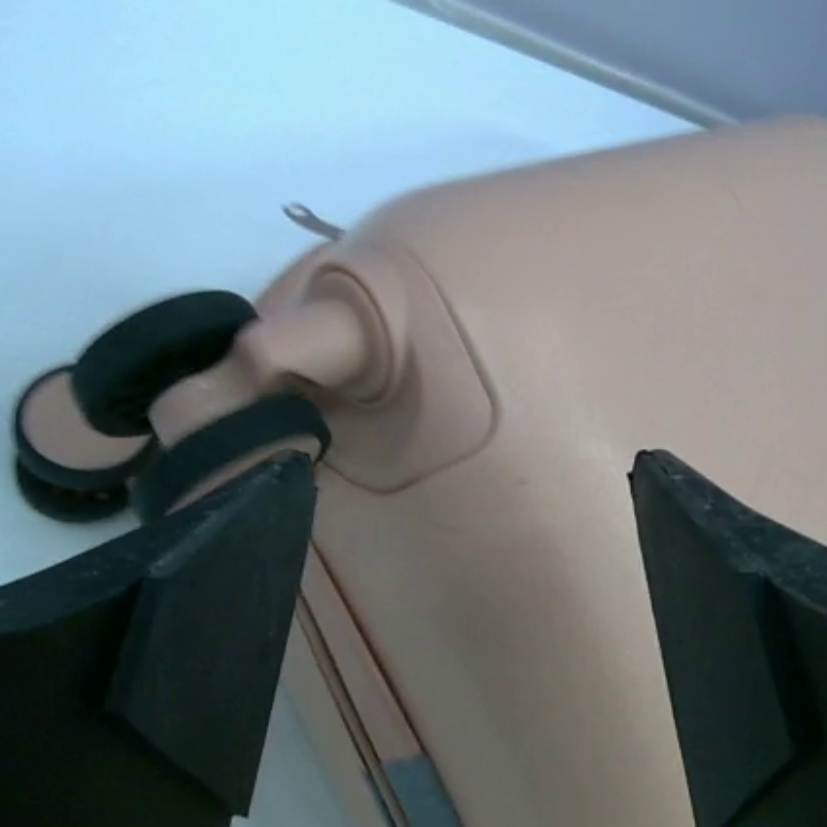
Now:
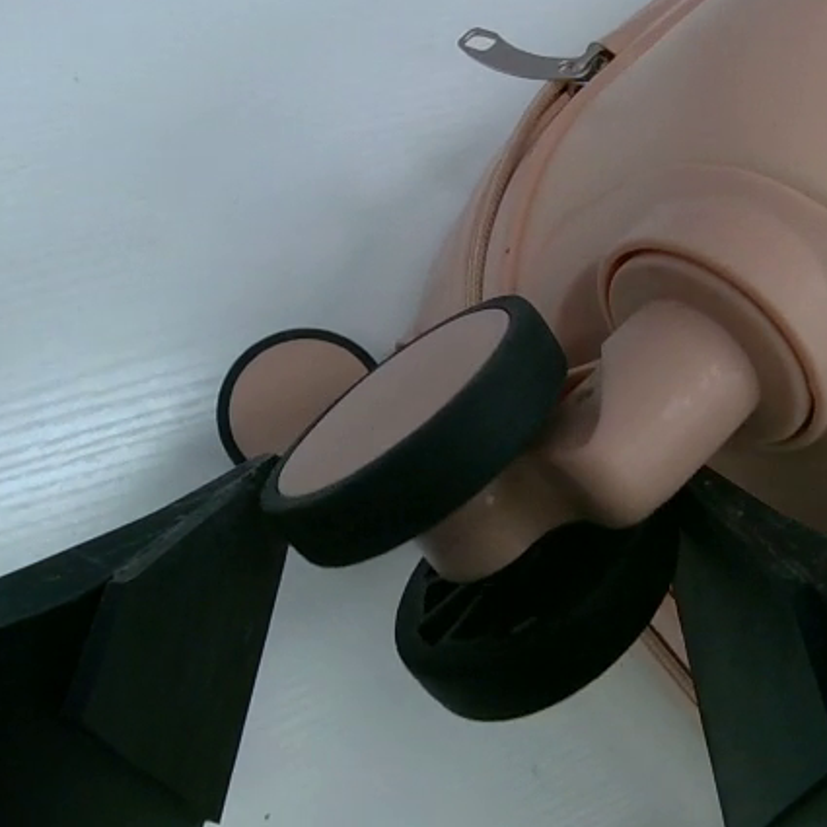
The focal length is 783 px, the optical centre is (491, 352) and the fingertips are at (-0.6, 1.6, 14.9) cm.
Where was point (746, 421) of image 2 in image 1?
[355, 375]
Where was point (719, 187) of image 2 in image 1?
[368, 251]
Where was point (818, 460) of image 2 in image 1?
[392, 410]
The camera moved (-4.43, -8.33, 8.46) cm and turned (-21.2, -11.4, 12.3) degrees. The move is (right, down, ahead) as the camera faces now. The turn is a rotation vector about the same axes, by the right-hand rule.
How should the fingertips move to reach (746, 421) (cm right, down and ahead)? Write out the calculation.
Match in image 1: (355, 375)
Lens distortion: small
Without the rotation = (355, 375) rotated by (21.2, 11.4, -12.3) degrees = (486, 91)
Shift in y = 91 − 421 = -330 px
Pixels from centre = 91 − 352 = -261 px
Depth = (focal length × move down − pixels from centre × move ahead) ÷ shift = (783 × (-8.33) − (-261) × 8.46) ÷ (-330) = (-6522.39 − (-2208.06)) ÷ (-330) = -4314.33 ÷ (-330) = 13.1 cm
Right of the camera = (x − centre x) × depth ÷ focal length = (746 − 491) × 13.1 ÷ 783 = 4.3 cm
Down from the camera = (y − centre y) × depth ÷ focal length = (421 − 352) × 13.1 ÷ 783 = 1.2 cm
Offset = (right, down, depth) − fingertips = (4.3, 1.2, 13.1) − (-0.6, 1.6, 14.9) = (4.9, -0.4, -1.8) cm
Would the fingertips close on that exact spot? maybe
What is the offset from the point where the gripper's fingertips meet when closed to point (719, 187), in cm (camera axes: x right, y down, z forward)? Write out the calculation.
Match in image 1: (368, 251)
Lens distortion: small
Without the rotation = (368, 251) rotated by (21.2, 11.4, -12.3) degrees = (466, -52)
Shift in x = 466 − 719 = -253 px
Pixels from centre = 466 − 491 = -25 px
Depth = (focal length × move right − pixels from centre × move ahead) ÷ shift = (783 × (-4.43) − (-25) × 8.46) ÷ (-253) = (-3468.69 − (-211.5)) ÷ (-253) = -3257.19 ÷ (-253) = 12.9 cm
Right of the camera = (x − centre x) × depth ÷ focal length = (719 − 491) × 12.9 ÷ 783 = 3.8 cm
Down from the camera = (y − centre y) × depth ÷ focal length = (187 − 352) × 12.9 ÷ 783 = -2.7 cm
Offset = (right, down, depth) − fingertips = (3.8, -2.7, 12.9) − (-0.6, 1.6, 14.9) = (4.4, -4.3, -2.0) cm
Would the fingertips close on that exact spot? no
